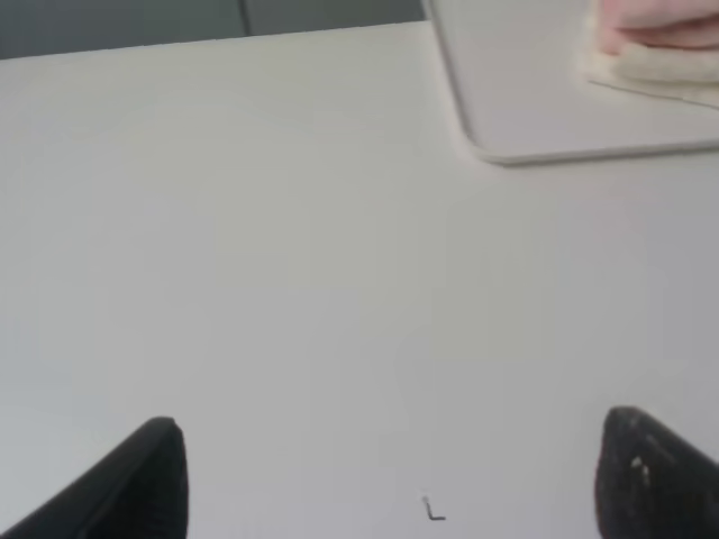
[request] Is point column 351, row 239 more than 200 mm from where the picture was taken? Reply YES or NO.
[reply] YES
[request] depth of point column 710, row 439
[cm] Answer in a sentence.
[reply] Point column 710, row 439 sits 39.2 cm from the camera.
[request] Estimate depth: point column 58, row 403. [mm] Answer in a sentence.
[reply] The camera is separated from point column 58, row 403 by 415 mm.
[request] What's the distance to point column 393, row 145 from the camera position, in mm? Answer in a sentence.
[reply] Measured from the camera, point column 393, row 145 is 558 mm away.
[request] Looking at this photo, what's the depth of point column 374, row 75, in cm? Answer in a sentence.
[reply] The range from the camera to point column 374, row 75 is 61.8 cm.
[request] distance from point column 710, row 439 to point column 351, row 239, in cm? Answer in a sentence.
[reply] The distance separating point column 710, row 439 and point column 351, row 239 is roughly 25.8 cm.
